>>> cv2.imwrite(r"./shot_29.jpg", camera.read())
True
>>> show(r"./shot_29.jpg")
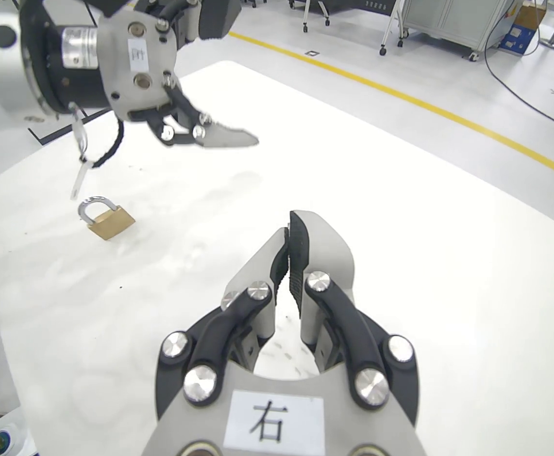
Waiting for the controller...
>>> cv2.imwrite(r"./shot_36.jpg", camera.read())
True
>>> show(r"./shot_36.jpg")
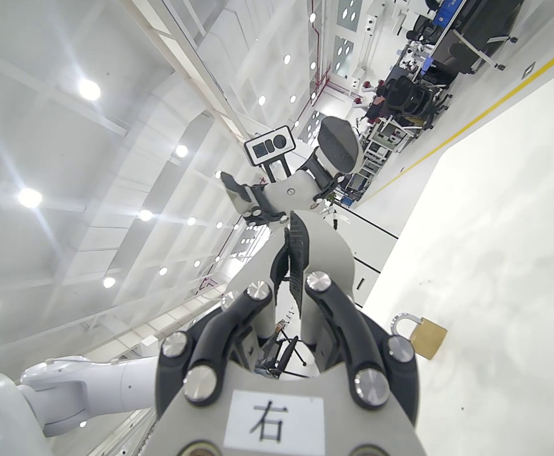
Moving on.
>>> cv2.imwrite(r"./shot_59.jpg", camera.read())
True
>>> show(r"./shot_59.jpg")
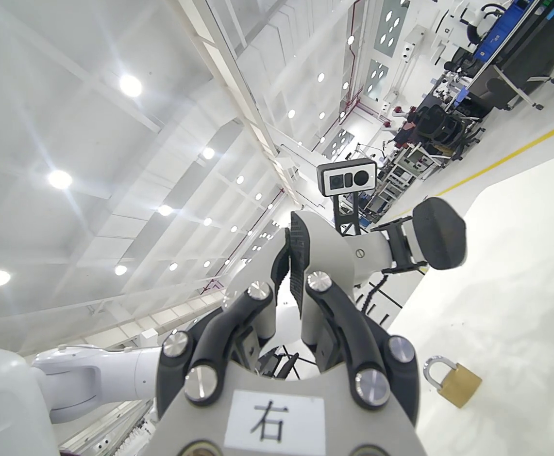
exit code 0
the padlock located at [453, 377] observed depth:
264mm.
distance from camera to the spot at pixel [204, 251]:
5776mm.
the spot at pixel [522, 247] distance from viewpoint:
323mm.
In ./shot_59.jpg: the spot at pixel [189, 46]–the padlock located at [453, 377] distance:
3699mm.
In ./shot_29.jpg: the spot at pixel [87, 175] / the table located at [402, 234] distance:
504mm.
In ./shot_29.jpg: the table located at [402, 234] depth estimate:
280mm.
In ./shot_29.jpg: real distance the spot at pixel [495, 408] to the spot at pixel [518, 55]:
3943mm.
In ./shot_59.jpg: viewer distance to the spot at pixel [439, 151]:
4198mm.
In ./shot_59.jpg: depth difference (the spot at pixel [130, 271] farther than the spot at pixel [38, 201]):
1740mm.
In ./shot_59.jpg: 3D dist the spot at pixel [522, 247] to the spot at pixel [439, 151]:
4967mm.
